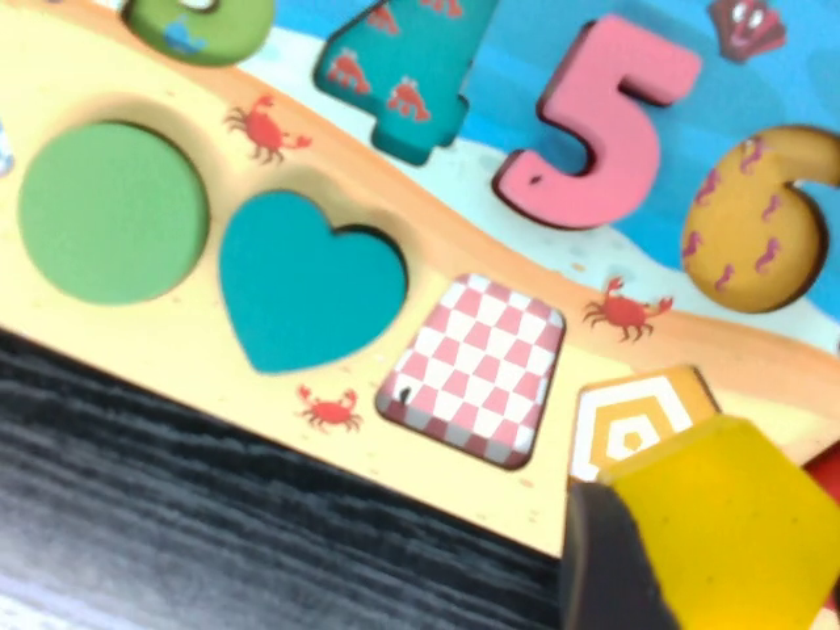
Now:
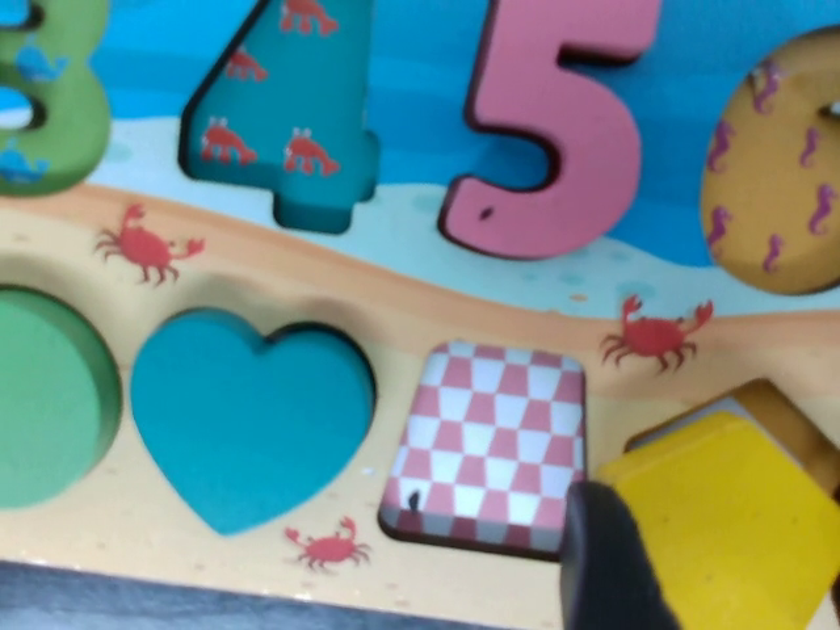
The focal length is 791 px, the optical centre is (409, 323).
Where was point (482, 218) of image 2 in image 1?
[531, 183]
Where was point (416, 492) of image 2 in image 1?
[408, 389]
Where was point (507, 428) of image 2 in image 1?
[493, 356]
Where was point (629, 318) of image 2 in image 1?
[610, 293]
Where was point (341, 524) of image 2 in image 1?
[346, 394]
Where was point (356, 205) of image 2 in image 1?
[435, 148]
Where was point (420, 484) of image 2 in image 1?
[413, 383]
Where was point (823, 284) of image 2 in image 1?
[753, 311]
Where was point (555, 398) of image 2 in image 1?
[537, 342]
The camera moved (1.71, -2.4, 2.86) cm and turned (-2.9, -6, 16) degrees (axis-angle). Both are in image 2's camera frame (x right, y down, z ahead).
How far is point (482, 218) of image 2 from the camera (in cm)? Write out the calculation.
Same point in image 1: (531, 183)
Lens distortion: small
Without the rotation = (531, 183) rotated by (2.9, 6, -16) degrees = (568, 98)
Parallax in y = 98 - 218 = -120 px
Pixels from centre = 98 - 323 = -225 px
Depth = (focal length × move down - pixels from centre × move ahead) / parallax = (791 × (-2.4) - (-225) × 2.86) / (-120) = (-1898.4 - (-643.5)) / (-120) = -1254.9 / (-120) = 10.5 cm
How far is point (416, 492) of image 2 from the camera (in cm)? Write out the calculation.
Same point in image 1: (408, 389)
Lens distortion: small
Without the rotation = (408, 389) rotated by (2.9, 6, -16) degrees = (503, 336)
Parallax in y = 336 - 492 = -156 px
Pixels from centre = 336 - 323 = 13 px
Depth = (focal length × move down - pixels from centre × move ahead) / parallax = (791 × (-2.4) - 13 × 2.86) / (-156) = (-1898.4 - 37.18) / (-156) = -1935.58 / (-156) = 12.4 cm
